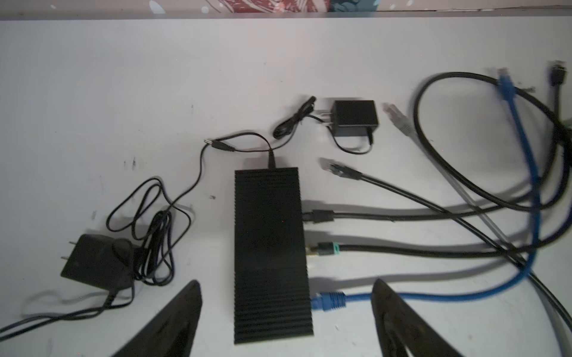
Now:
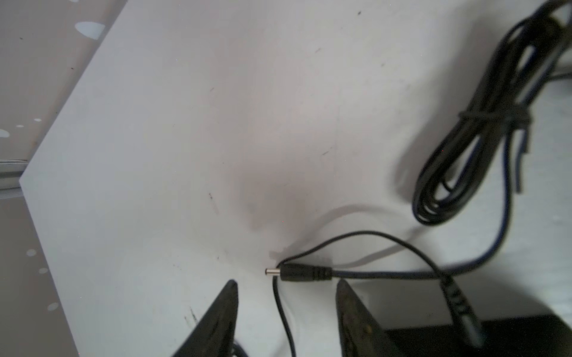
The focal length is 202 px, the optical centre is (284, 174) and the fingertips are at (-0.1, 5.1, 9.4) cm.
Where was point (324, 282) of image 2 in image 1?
[230, 152]
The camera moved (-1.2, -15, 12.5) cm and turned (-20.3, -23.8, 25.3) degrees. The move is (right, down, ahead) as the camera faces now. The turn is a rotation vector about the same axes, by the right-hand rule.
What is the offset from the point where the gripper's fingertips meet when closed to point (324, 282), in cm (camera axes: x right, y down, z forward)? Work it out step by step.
Same point in image 1: (230, 152)
Lens distortion: small
With the camera's turn undone = (230, 152) rotated by (20.3, 23.8, -25.3) degrees = (291, 86)
Shift in y = 86 − 282 = -196 px
Pixels from centre = 86 − 174 = -88 px
Depth = (focal length × move down − pixels from centre × move ahead) ÷ shift = (202 × (-15) − (-88) × 12.5) ÷ (-196) = (-3030 − (-1100)) ÷ (-196) = -1930 ÷ (-196) = 9.8 cm
Right of the camera ≈ 1.9 cm
Down from the camera ≈ 5.0 cm
From the fingertips = (right, down, depth) − fingertips = (1.9, 5.0, 9.8) − (-0.1, 5.1, 9.4) = (2.0, -0.1, 0.4) cm
Between the fingers? maybe
